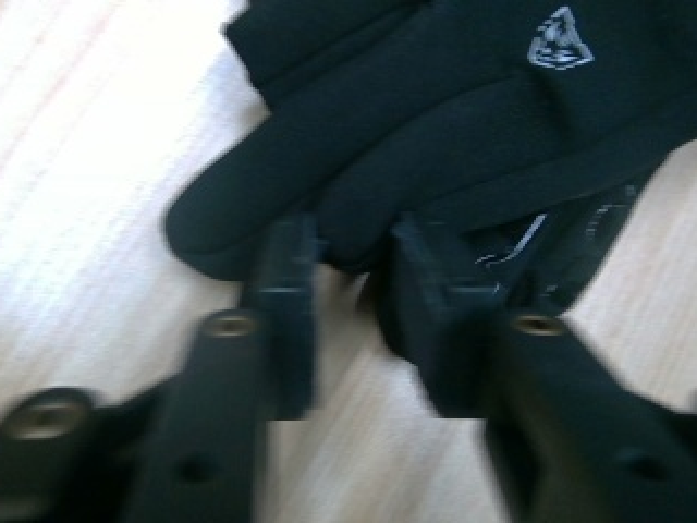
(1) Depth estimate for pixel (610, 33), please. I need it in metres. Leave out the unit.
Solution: 0.12
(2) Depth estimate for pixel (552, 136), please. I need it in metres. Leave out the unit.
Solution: 0.11
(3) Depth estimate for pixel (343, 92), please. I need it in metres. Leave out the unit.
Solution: 0.10
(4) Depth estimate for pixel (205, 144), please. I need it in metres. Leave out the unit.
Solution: 0.12
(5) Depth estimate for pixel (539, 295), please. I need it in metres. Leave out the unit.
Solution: 0.11
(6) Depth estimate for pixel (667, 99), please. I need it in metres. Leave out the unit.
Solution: 0.12
